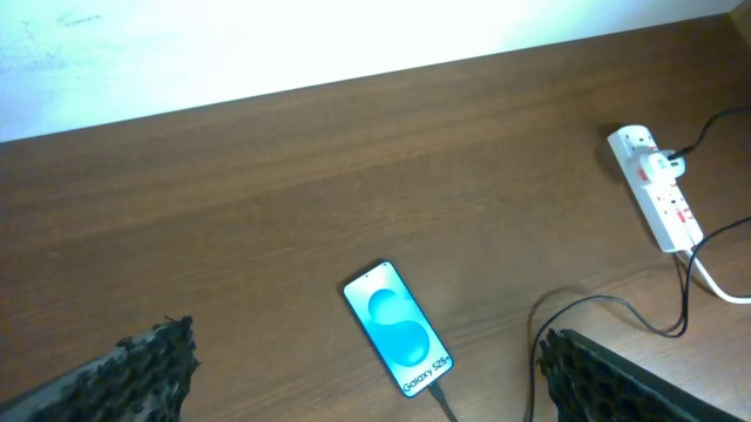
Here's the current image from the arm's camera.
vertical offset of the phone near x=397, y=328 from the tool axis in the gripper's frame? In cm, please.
The TCP, moving up or down in the gripper frame to center on the phone near x=397, y=328, needs to go 27.1 centimetres down.
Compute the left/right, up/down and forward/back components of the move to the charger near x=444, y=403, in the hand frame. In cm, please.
Reaching the charger near x=444, y=403 means the fingers travel 8.4 centimetres right, 34.6 centimetres down and 24.5 centimetres forward.
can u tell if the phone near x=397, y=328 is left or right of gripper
Compared with the jaws, the phone near x=397, y=328 is off to the right.
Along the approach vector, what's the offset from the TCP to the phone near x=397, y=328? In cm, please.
The gripper's remaining advance to be level with the phone near x=397, y=328 is 29.5 centimetres.
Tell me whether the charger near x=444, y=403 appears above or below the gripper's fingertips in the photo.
The charger near x=444, y=403 appears below the gripper's fingertips in the photo.
